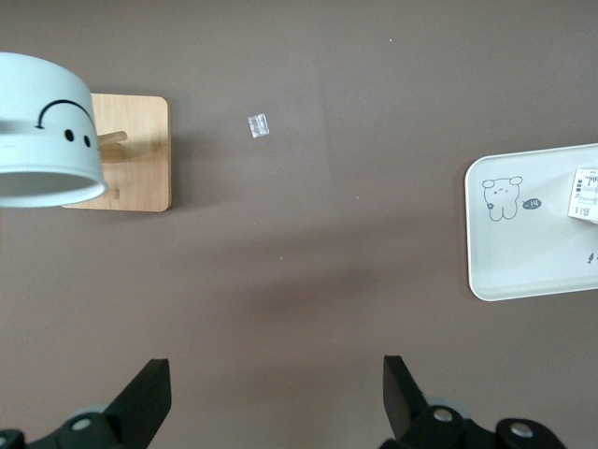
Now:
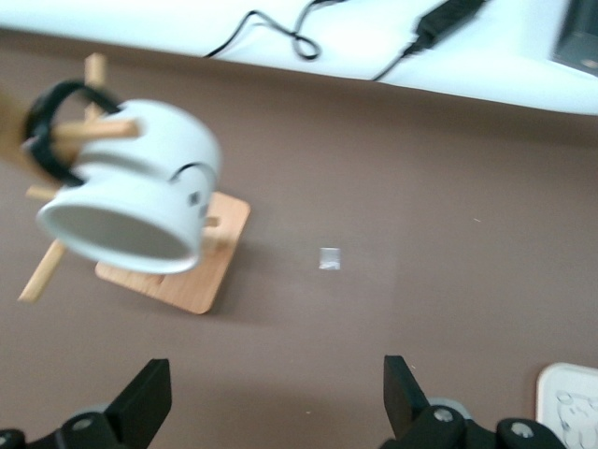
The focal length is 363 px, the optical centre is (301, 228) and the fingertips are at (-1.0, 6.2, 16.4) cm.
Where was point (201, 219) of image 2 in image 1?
[92, 147]
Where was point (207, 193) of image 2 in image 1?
[80, 125]
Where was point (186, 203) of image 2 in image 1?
[64, 142]
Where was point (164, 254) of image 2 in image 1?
[82, 185]
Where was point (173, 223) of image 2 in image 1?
[61, 165]
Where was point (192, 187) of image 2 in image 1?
[61, 127]
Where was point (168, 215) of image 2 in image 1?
[52, 161]
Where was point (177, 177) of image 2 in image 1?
[42, 123]
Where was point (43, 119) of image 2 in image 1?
out of view
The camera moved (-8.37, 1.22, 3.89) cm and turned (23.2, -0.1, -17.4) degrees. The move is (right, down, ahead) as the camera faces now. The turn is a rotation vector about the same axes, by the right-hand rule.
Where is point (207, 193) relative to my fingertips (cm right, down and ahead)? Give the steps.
In image 1: (80, 125)
Lens distortion: small
Corrected for the turn = (80, 125) rotated by (-23.2, 0.1, 17.4) degrees = (112, 215)
Disparity in x = 112 − 207 = -95 px
Pixels from centre = 112 − 301 = -189 px
Depth = (focal length × move right − pixels from centre × move ahead) ÷ disparity = (363 × (-8.37) − (-189) × 3.89) ÷ (-95) = (-3038.31 − (-735.21)) ÷ (-95) = -2303.1 ÷ (-95) = 24.2 cm
Right of the camera = (x − centre x) × depth ÷ focal length = (207 − 301) × 24.2 ÷ 363 = -6.3 cm
Down from the camera = (y − centre y) × depth ÷ focal length = (193 − 228) × 24.2 ÷ 363 = -2.3 cm
From the fingertips = (right, down, depth) − fingertips = (-6.3, -2.3, 24.2) − (-1.0, 6.2, 16.4) = (-5.3, -8.5, 7.8) cm
Is that point where the fingertips would close? no
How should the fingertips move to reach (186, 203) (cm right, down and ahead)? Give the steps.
In image 1: (64, 142)
Lens distortion: small
Corrected for the turn = (64, 142) rotated by (-23.2, 0.1, 17.4) degrees = (89, 225)
Disparity in x = 89 − 186 = -97 px
Pixels from centre = 89 − 301 = -212 px
Depth = (focal length × move right − pixels from centre × move ahead) ÷ disparity = (363 × (-8.37) − (-212) × 3.89) ÷ (-97) = (-3038.31 − (-824.68)) ÷ (-97) = -2213.63 ÷ (-97) = 22.8 cm
Right of the camera = (x − centre x) × depth ÷ focal length = (186 − 301) × 22.8 ÷ 363 = -7.2 cm
Down from the camera = (y − centre y) × depth ÷ focal length = (203 − 228) × 22.8 ÷ 363 = -1.6 cm
From the fingertips = (right, down, depth) − fingertips = (-7.2, -1.6, 22.8) − (-1.0, 6.2, 16.4) = (-6.2, -7.8, 6.4) cm
Is that point where the fingertips would close? no
